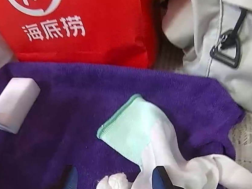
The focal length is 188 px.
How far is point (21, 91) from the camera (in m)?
0.239
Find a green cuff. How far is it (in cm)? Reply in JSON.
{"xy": [141, 134], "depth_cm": 18.2}
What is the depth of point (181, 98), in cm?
19.5
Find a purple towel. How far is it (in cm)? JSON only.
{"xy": [80, 110], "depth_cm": 23.4}
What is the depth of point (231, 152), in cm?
14.4
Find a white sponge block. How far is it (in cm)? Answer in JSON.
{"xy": [15, 102], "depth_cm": 23.1}
